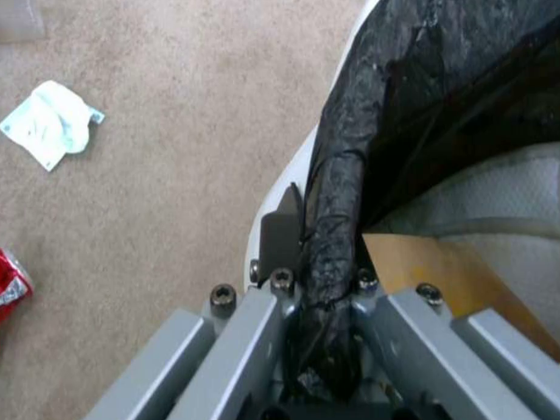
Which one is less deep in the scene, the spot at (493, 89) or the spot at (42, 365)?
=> The spot at (493, 89).
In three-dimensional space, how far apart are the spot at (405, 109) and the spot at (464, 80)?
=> About 24 mm.
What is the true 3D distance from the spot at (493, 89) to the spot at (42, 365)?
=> About 472 mm.
